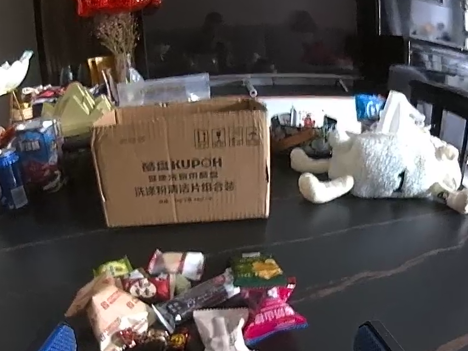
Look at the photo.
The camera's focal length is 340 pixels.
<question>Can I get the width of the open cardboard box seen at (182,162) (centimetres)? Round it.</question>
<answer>About 23 cm across.</answer>
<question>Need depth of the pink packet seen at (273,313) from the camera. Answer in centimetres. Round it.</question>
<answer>Looks like 29 cm.</answer>
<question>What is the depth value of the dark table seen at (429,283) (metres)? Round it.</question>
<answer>Close to 0.33 m.</answer>
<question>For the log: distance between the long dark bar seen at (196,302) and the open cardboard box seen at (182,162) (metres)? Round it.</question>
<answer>Best guess: 0.19 m.</answer>
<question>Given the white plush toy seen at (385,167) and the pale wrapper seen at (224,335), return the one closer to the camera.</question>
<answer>Going with the pale wrapper.</answer>
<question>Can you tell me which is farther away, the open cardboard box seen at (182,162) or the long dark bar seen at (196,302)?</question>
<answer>The open cardboard box is more distant.</answer>
